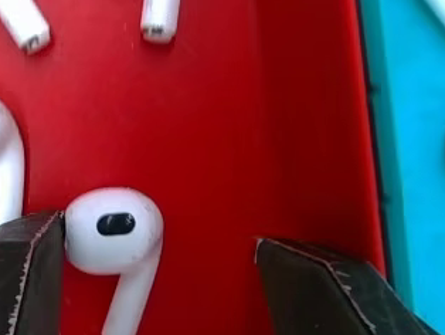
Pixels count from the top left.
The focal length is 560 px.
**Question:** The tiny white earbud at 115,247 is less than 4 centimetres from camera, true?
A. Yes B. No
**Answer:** B.

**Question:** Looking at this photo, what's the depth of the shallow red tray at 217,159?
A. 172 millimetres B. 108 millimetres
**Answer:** B.

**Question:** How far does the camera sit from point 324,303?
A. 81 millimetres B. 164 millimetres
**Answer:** A.

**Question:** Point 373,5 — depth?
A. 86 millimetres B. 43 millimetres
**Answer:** A.

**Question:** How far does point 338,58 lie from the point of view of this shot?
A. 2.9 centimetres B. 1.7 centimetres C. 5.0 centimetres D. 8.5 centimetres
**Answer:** D.

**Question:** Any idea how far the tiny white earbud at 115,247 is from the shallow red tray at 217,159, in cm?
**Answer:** 2.8 centimetres

